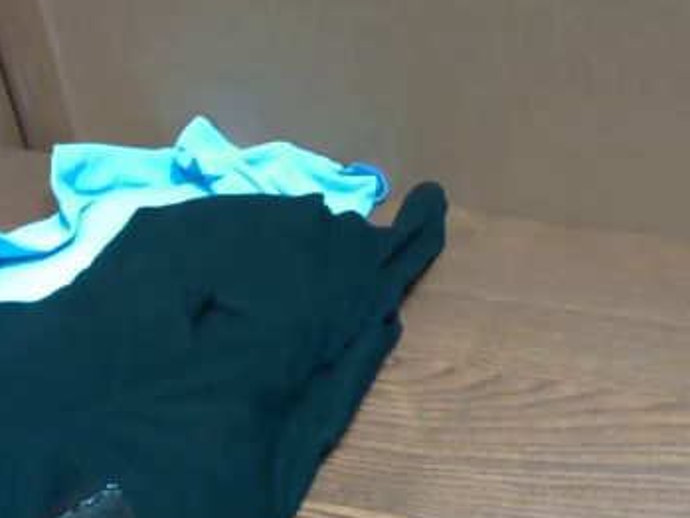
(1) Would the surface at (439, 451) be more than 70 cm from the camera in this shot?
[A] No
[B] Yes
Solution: [A] No
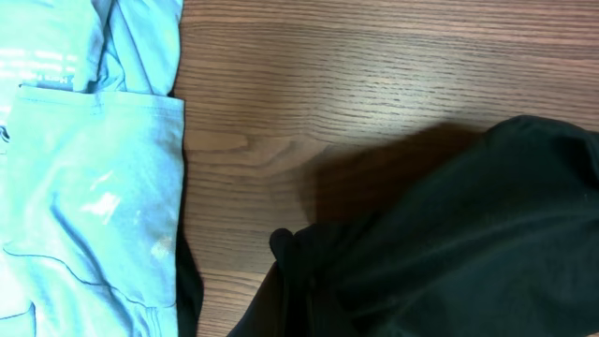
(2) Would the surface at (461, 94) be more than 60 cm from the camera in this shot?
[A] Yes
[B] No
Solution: [B] No
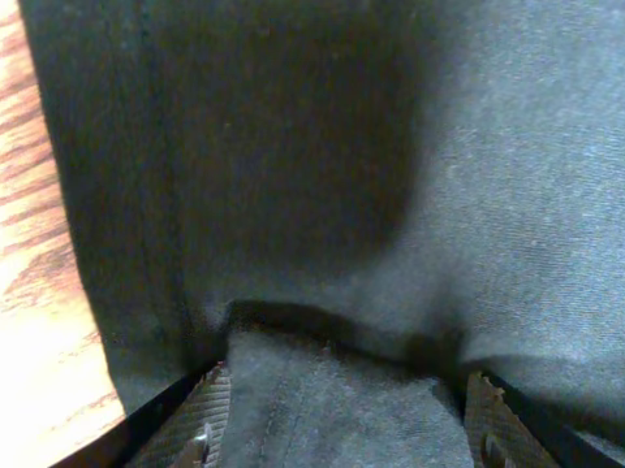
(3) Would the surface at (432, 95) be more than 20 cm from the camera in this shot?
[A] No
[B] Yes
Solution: [A] No
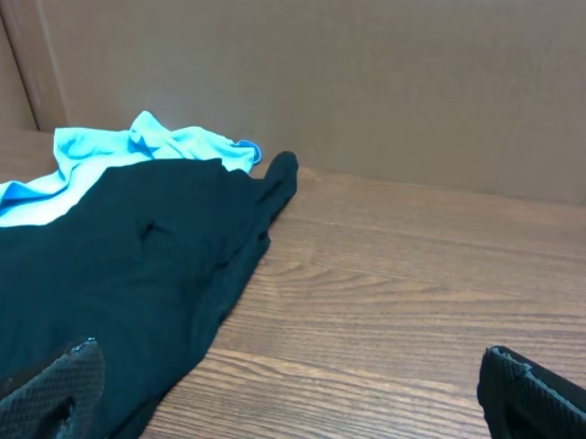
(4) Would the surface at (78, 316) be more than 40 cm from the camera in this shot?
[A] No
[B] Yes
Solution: [A] No
